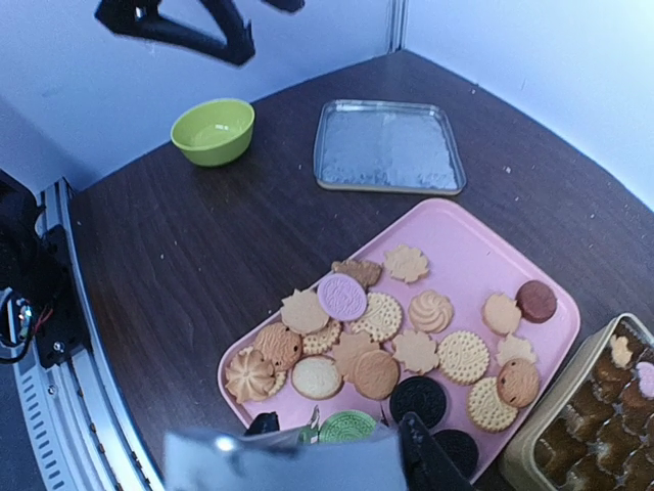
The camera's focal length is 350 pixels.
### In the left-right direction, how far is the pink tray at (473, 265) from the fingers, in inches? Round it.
6 in to the right

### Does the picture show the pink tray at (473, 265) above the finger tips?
yes

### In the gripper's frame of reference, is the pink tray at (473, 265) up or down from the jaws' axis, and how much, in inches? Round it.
3 in down

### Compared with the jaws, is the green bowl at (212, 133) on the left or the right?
left

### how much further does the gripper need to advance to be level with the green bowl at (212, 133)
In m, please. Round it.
approximately 0.41 m

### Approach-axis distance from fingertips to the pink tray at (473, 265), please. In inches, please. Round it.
approximately 9 in

